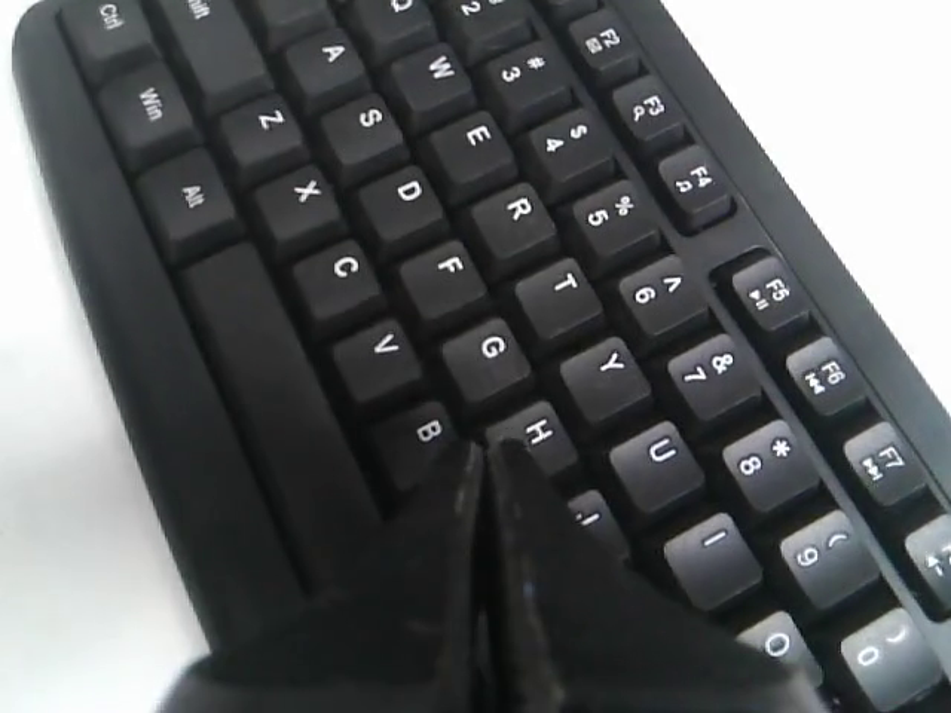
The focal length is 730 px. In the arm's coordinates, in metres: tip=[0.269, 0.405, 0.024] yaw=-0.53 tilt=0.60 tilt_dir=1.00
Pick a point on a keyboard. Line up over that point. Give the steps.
Keyboard: at (372, 230)
Spot straight below the gripper: (478, 529)
Offset right in the image ≈ -0.022 m
Offset up in the image ≈ 0.058 m
Image right, in the arm's axes = (cos(yaw), sin(yaw)) = (cos(-0.53), sin(-0.53)) = (0.863, -0.506)
Image up, in the arm's axes = (-sin(yaw), cos(yaw)) = (0.506, 0.863)
Move = offset right × image right + offset up × image up = -0.022 × (0.863, -0.506) + 0.058 × (0.506, 0.863) = (0.010, 0.061) m
New position = tip + move = (0.269, 0.405) + (0.010, 0.061) = (0.279, 0.466) m
Length of the move = √(0.010² + 0.061²) = 0.062 m
Lined up to begin with (within 0.02 m)? 0.062 ≥ 0.02, so no
